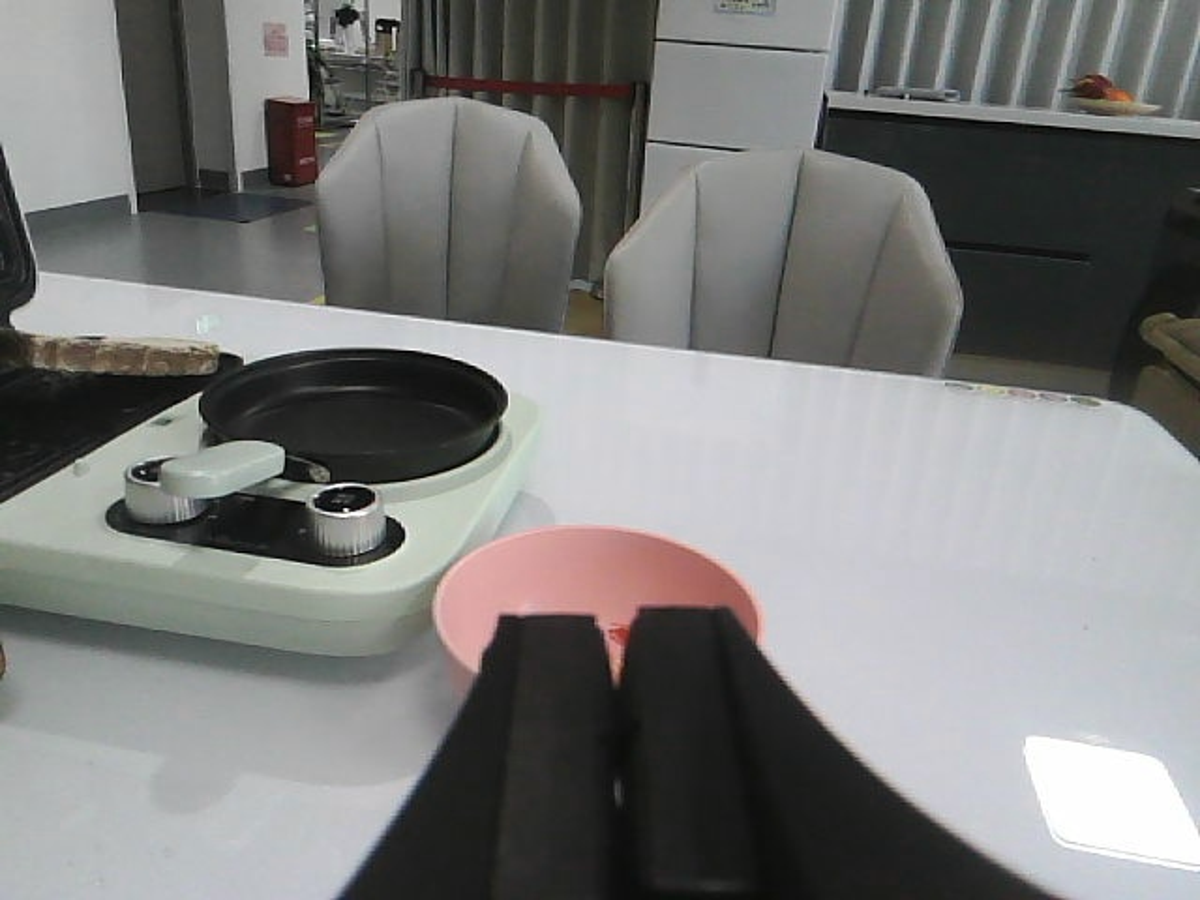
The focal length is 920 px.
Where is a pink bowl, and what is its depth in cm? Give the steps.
Position in the image: (606, 572)
Edges: (433, 617), (738, 579)
Size in the image = √((738 − 433)² + (617 − 579)²) = 307 px
Actual size ≈ 13.1 cm
Depth = focal length × actual size ÷ size in the image = 920 × 13.1 ÷ 307 = 39.3 cm
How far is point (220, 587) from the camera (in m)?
0.375
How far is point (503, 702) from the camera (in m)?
0.093
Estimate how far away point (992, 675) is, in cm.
44.4
